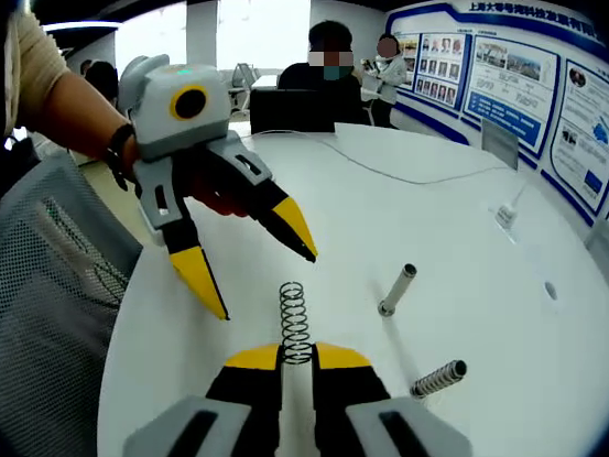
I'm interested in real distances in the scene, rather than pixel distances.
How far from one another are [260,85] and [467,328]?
7.517 feet

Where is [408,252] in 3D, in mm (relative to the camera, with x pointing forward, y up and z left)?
(258, -28, -124)

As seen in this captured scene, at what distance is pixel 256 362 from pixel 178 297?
0.15 meters

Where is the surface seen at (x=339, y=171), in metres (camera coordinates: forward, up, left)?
(0.411, 0.104, -0.064)

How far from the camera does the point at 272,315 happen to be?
0.19 meters

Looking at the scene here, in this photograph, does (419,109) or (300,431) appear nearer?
(300,431)

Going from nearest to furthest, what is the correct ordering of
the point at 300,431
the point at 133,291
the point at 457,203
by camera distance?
the point at 300,431 < the point at 133,291 < the point at 457,203

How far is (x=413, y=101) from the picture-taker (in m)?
3.02

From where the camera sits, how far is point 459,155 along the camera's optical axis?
620mm

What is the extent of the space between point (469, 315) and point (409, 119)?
12.829ft

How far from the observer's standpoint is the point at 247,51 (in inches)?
131.26

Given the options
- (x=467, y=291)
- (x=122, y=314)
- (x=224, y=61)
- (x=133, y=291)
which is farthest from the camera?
(x=224, y=61)

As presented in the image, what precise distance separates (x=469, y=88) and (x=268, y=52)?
3461mm

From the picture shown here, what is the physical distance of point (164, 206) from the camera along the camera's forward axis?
0.14 m

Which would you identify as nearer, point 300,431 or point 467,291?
point 300,431

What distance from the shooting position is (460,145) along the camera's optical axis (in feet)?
2.43

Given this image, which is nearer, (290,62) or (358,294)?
(358,294)

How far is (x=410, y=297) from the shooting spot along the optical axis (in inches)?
8.23

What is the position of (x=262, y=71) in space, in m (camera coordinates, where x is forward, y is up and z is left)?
(3.640, 3.007, 0.770)

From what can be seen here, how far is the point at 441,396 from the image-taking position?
12.8 cm

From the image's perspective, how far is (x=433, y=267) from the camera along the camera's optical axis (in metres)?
0.24

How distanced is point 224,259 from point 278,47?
15.296 ft

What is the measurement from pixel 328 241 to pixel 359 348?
0.420 feet
